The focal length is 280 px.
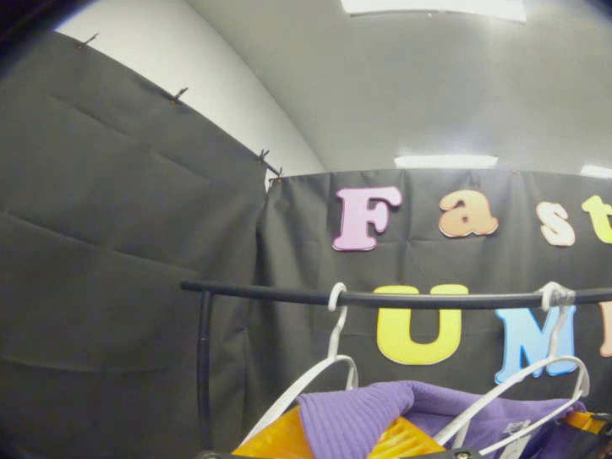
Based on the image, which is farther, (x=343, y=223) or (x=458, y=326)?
(x=343, y=223)

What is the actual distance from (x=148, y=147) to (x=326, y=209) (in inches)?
33.32

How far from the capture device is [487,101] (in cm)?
166.3

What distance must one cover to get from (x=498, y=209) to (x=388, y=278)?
605mm

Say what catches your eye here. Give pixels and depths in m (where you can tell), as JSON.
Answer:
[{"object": "black rail", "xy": [449, 302], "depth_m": 0.244}, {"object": "purple ribbed garment", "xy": [364, 425]}]

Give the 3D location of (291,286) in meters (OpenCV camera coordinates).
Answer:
(-0.064, 0.270, 1.101)

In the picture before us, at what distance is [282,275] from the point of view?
3.727 feet

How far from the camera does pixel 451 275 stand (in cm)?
90.1

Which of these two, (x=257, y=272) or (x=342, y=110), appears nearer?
(x=257, y=272)

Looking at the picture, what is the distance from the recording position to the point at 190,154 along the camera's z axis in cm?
105.3

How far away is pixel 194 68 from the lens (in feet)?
4.457

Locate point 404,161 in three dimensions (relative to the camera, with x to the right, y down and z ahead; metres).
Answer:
(1.012, -0.837, 2.629)

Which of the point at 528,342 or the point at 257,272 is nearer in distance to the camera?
the point at 528,342

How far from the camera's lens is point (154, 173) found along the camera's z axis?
0.889m

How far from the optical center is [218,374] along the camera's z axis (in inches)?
35.28

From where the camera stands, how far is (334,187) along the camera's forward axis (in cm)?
132.2

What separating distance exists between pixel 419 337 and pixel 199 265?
888 mm

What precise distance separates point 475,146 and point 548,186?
1.609 metres
